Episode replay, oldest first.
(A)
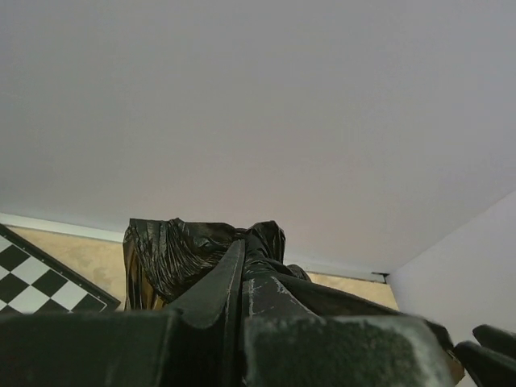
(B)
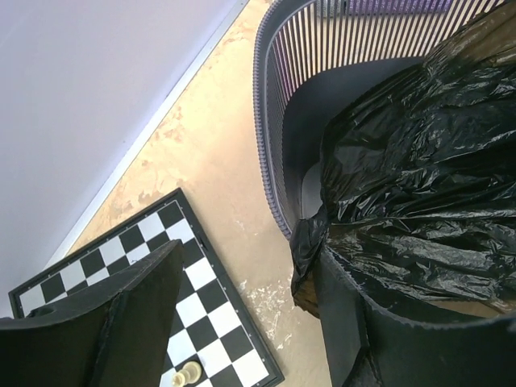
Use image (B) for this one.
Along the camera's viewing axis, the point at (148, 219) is 49.6 cm out.
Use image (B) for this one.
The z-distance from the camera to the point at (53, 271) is 49.0 cm.
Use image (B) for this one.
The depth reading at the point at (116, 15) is 45.2 cm.
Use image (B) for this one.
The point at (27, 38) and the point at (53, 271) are 33.4 cm apart.
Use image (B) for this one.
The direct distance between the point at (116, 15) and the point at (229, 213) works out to 33.6 cm.
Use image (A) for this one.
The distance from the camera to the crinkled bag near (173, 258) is 16.3 cm.
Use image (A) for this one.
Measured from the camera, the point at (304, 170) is 56.2 cm away.
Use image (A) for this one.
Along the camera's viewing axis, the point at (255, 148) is 51.5 cm out.
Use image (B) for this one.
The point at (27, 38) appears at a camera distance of 37.1 cm.
